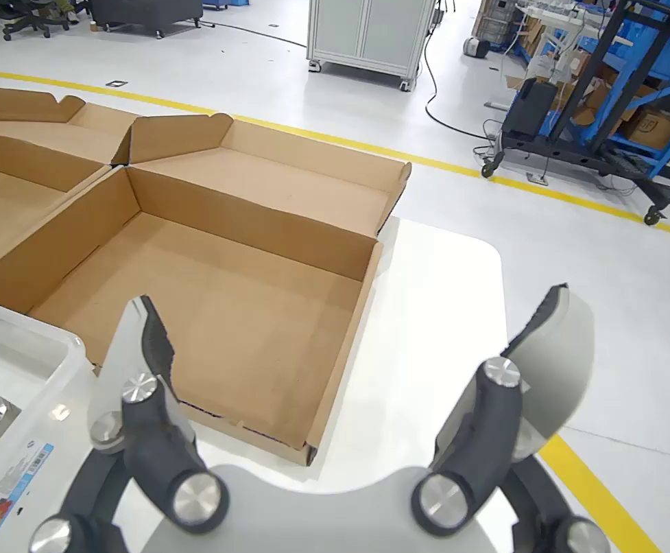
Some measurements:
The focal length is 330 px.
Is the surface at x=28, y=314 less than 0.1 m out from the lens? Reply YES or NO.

NO.

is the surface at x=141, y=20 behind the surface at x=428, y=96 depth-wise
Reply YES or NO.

YES.

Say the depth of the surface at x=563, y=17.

1.46 m.

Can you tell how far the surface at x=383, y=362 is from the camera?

0.33 m.

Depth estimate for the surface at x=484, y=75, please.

3.22 m.

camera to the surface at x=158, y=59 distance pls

2.76 m.

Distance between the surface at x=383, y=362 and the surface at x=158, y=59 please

3.53 m.

